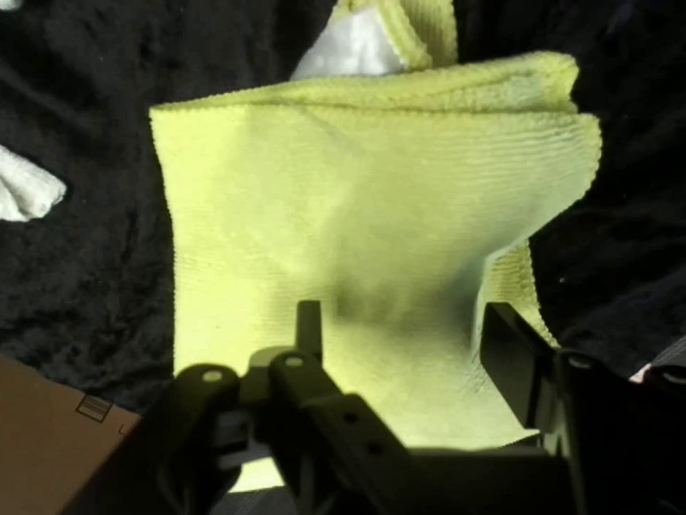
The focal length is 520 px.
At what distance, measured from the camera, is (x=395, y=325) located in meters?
0.17

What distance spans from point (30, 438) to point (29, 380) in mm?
81

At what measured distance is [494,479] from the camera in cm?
9.1

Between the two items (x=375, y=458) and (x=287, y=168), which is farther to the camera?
(x=287, y=168)

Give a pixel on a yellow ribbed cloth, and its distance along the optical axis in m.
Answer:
(342, 185), 0.152 m

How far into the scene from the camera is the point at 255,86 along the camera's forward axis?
0.570 ft

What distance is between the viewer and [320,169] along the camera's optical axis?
15.1 centimetres

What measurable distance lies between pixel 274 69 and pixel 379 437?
0.12 meters

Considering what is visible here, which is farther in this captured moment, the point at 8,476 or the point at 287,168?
the point at 8,476

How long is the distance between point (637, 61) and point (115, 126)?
171mm

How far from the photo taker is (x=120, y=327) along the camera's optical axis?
236 millimetres

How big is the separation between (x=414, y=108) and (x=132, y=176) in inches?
4.54

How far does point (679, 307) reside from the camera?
205 mm

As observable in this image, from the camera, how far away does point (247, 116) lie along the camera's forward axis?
150 mm

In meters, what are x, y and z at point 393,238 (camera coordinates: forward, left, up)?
(0.154, -0.014, 0.006)

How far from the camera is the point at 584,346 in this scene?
0.22 meters

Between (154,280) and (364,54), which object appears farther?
(154,280)

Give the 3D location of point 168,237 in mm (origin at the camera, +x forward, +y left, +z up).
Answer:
(207, 70, 8)
